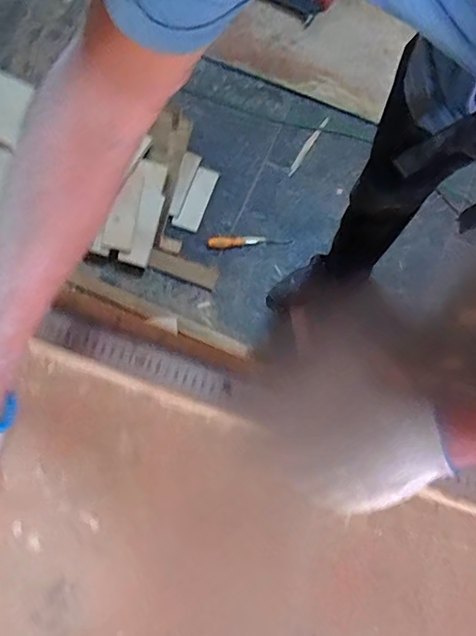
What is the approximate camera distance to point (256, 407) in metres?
0.52

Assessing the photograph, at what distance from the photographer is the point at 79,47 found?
12.65 inches

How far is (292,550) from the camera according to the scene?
0.51 m

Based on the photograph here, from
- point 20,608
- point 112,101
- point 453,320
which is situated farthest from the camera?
point 453,320

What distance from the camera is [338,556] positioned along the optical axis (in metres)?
0.52

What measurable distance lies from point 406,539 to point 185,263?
1.03 m

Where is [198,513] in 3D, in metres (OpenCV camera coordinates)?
(-0.043, 0.213, 0.530)

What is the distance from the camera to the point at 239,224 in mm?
1441

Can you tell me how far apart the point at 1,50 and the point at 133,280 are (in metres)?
0.82

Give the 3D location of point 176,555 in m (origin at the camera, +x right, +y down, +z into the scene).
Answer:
(-0.065, 0.252, 0.514)

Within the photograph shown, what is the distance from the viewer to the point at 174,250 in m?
1.41

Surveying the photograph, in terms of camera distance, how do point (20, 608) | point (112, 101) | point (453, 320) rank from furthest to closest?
point (453, 320)
point (20, 608)
point (112, 101)

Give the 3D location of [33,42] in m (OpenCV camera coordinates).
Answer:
(-0.628, -0.845, 1.493)

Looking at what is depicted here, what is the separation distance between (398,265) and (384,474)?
94.8 cm

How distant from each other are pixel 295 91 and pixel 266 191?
1.031 ft

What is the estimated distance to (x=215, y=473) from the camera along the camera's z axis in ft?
1.77

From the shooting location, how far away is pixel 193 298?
139.7cm

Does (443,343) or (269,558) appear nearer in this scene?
(269,558)

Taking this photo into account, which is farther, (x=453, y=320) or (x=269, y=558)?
(x=453, y=320)

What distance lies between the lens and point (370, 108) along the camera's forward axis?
1468mm

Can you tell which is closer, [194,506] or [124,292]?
[194,506]

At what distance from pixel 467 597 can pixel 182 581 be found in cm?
29.5

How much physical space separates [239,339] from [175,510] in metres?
0.89
